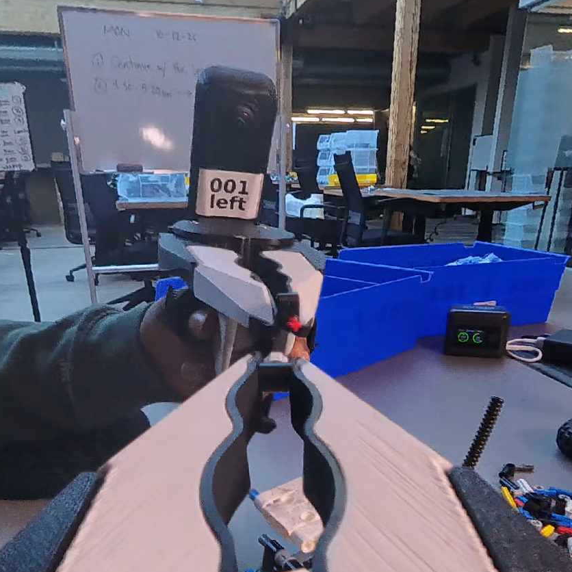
<question>Say whether the point at (354, 540) is located less than 3 cm from the camera that shot this. Format: JSON</question>
<answer>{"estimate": false}</answer>
<question>What depth would a depth sensor at the camera report for the point at (29, 341) (centimeters)? Format: JSON</question>
<answer>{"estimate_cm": 40.9}</answer>
<question>Taking depth into account, what's the distance between the point at (29, 341) and the point at (425, 402) (centimeters)? Format: JSON</question>
<answer>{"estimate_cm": 37.7}</answer>
<question>Estimate the real-world distance between the point at (81, 507) and the point at (89, 437). Answer in centimeters. Format: JSON</question>
<answer>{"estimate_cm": 38.8}</answer>
<question>What's the additional depth of the point at (309, 232) compared with the point at (425, 402) (centimeters)? Format: JSON</question>
<answer>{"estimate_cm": 233.8}</answer>
<question>How far does the point at (89, 437) lie from the point of view of this shot (centimeters)? Format: JSON</question>
<answer>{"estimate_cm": 43.4}</answer>
<question>Find the real distance, not the image one, between the point at (354, 540) and the point at (309, 232). Answer in centimeters. Format: JSON</question>
<answer>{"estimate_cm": 283.7}</answer>
